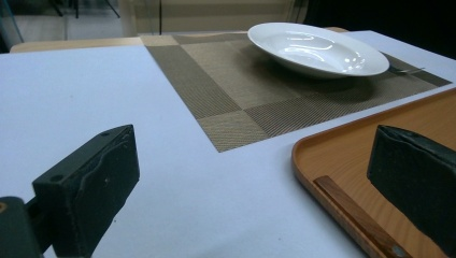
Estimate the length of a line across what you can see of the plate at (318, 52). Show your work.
Real size ≈ 20.0 cm
Opposite edges: (248, 35), (386, 69)
Size in pixels = sqrt((386 - 248)^2 + (69 - 35)^2) = 142 px
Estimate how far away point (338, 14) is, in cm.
138.9
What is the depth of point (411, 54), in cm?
51.3
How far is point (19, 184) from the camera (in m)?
0.157
